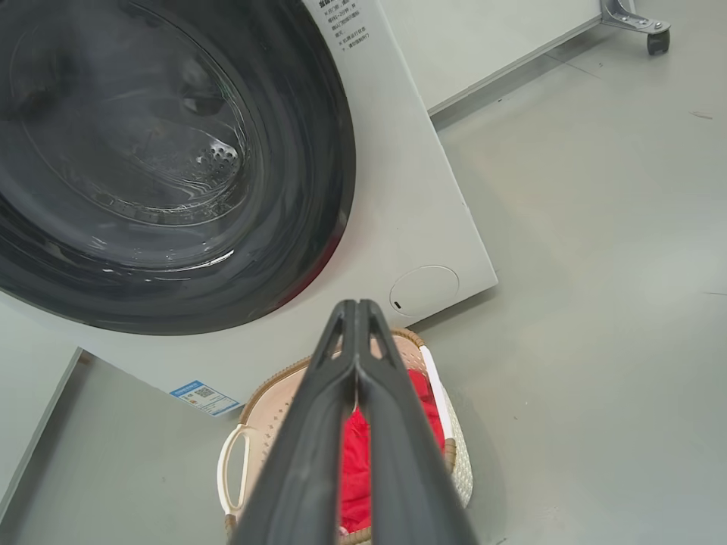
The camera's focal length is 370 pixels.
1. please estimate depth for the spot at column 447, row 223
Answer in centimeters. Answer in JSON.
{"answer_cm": 51.9}
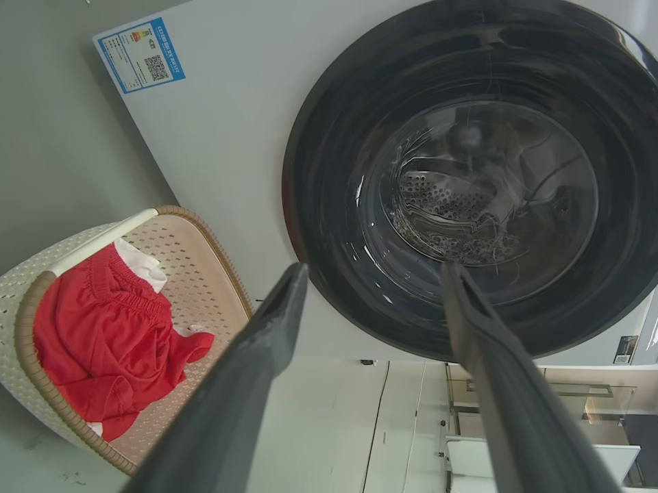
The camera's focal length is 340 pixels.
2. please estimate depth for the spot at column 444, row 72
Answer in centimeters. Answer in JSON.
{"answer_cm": 33.6}
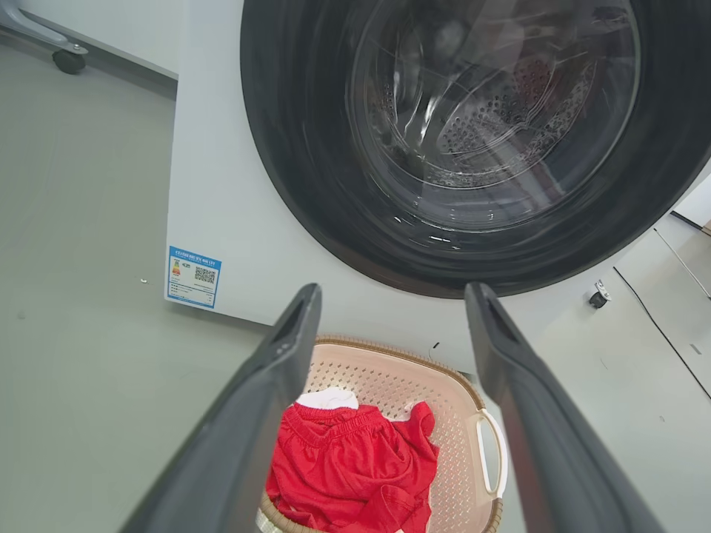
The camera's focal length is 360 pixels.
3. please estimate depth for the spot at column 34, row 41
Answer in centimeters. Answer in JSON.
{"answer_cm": 102.0}
